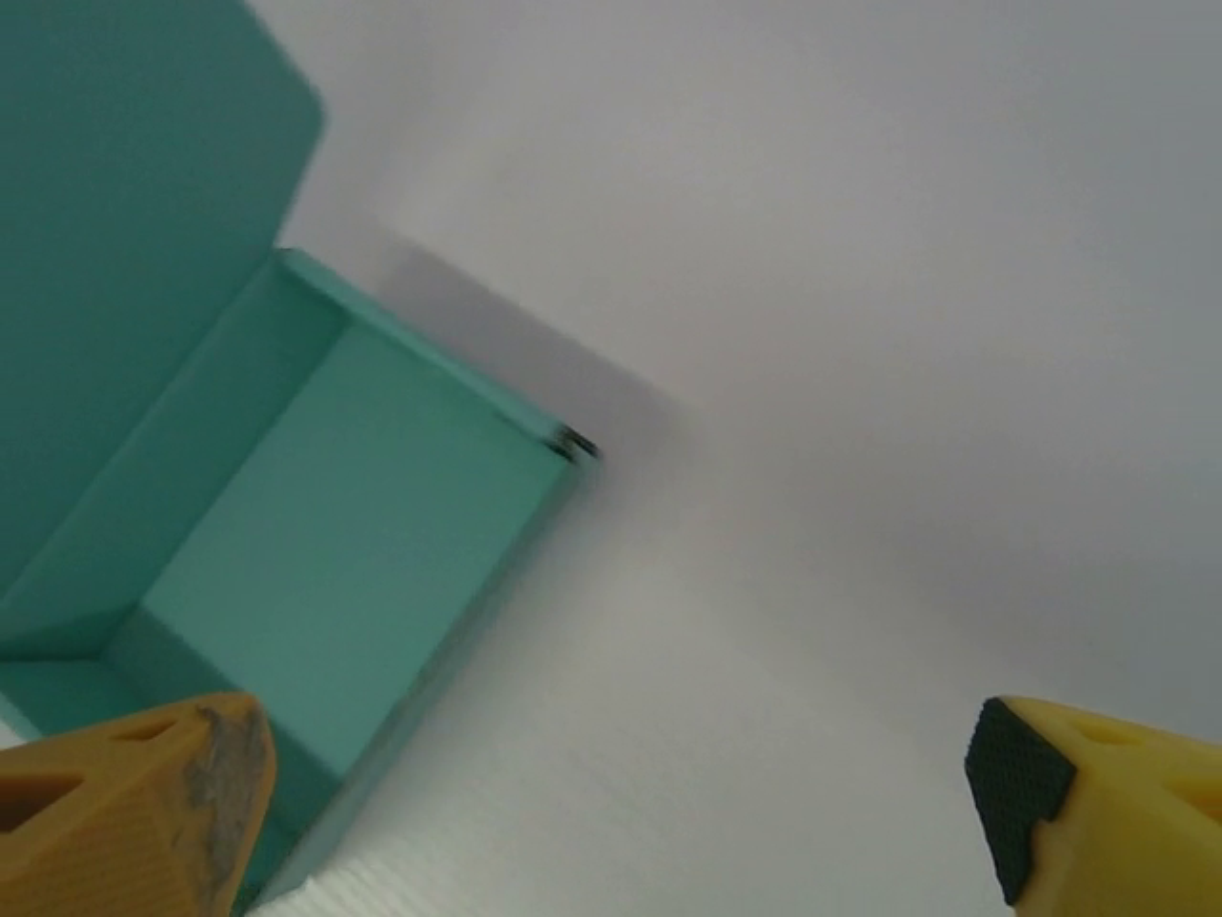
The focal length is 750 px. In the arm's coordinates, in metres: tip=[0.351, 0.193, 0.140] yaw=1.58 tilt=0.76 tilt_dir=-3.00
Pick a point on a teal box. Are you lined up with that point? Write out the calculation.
Teal box: pixel (264, 495)
Going straight down, the gripper lands at: (675, 709)
Gap right in the picture ≈ -0.132 m
Gap up in the picture ≈ 0.065 m
Picture right, in the arm's axes = (cos(yaw), sin(yaw)) = (cos(1.58), sin(1.58)) = (-0.009, 1.000)
Picture up, in the arm's axes = (-sin(yaw), cos(yaw)) = (-1.000, -0.009)
Move = gap right · picture right + gap up · picture up = -0.132 · (-0.009, 1.000) + 0.065 · (-1.000, -0.009) = (-0.064, -0.133) m
Target = tip + move = (0.351, 0.193) + (-0.064, -0.133) = (0.287, 0.060) m
Length of the move = √((-0.064)² + (-0.133)²) = 0.148 m
Lined up (within 0.02 m)? 0.148 ≥ 0.02, so no
